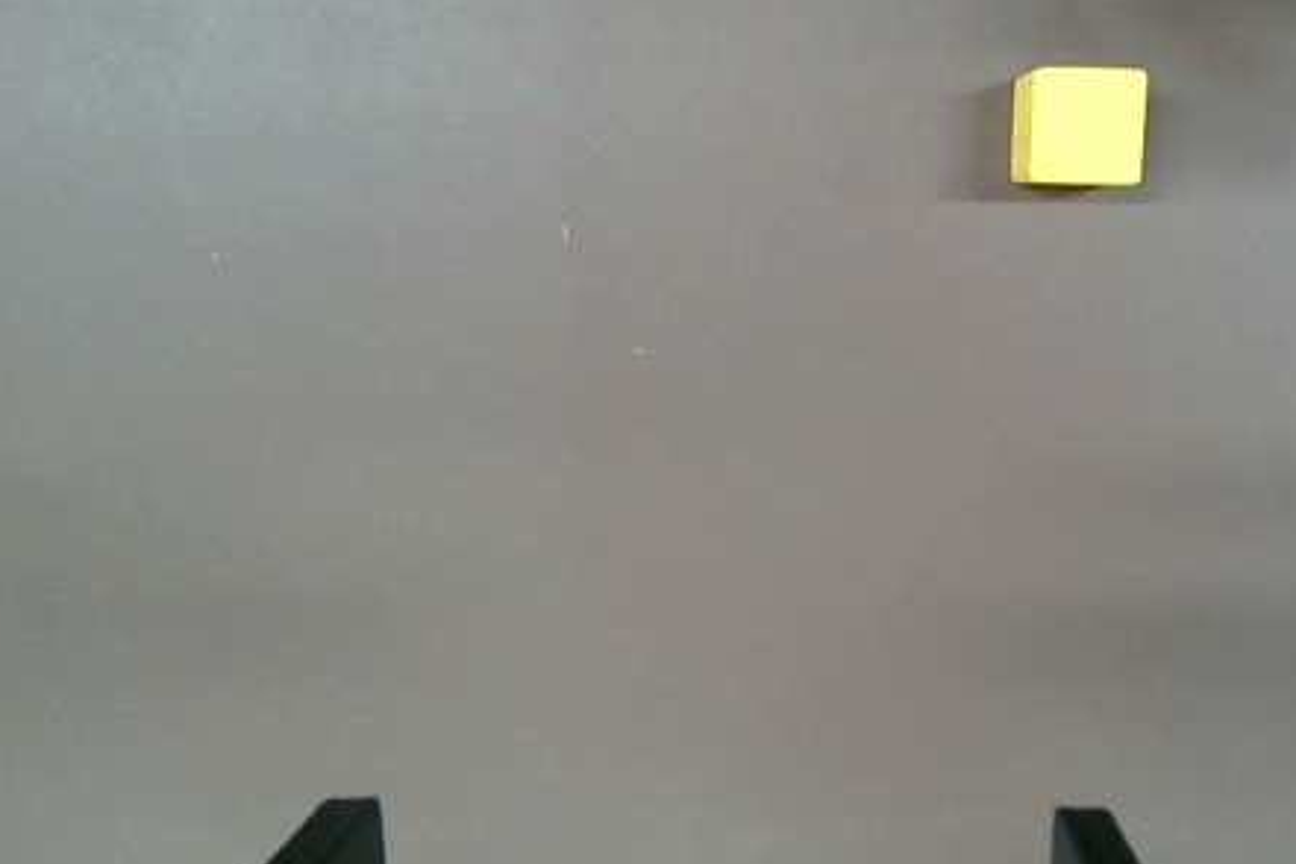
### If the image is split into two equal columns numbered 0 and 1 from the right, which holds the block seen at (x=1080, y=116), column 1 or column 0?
column 0

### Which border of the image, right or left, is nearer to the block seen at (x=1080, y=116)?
right

